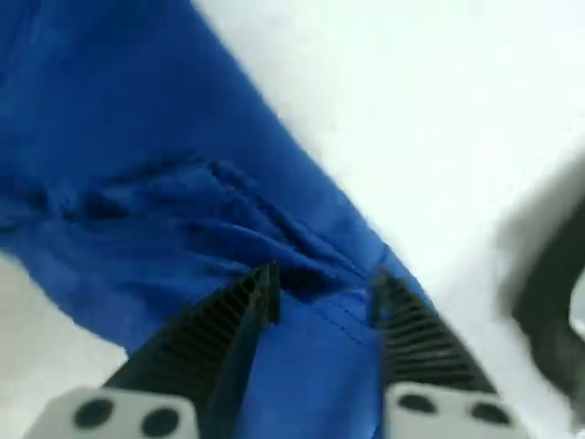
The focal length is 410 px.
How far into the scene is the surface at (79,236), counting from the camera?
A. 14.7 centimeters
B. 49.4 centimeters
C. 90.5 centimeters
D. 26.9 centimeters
A.
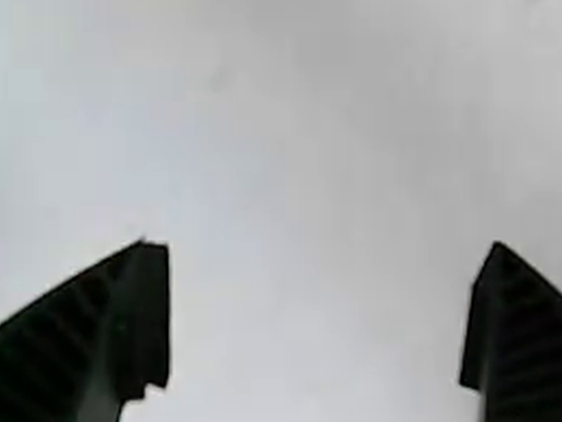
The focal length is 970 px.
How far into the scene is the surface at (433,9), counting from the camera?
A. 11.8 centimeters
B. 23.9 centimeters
B.
